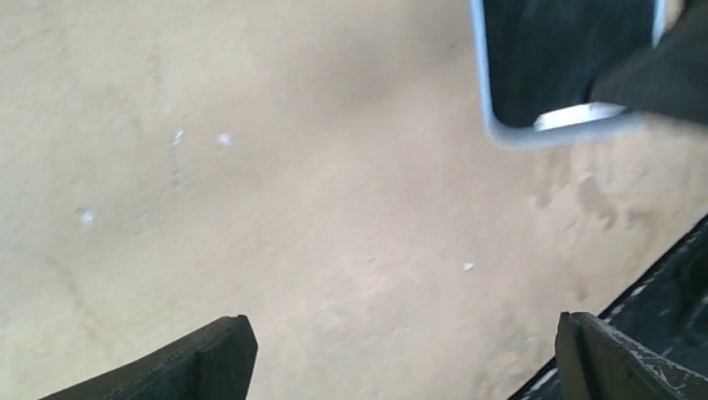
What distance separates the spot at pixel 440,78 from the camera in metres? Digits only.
0.345
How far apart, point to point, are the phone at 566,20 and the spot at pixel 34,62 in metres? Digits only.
0.225
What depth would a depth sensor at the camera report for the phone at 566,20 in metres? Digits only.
0.221
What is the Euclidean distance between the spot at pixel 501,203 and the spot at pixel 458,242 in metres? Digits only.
0.043
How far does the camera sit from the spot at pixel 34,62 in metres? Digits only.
0.261
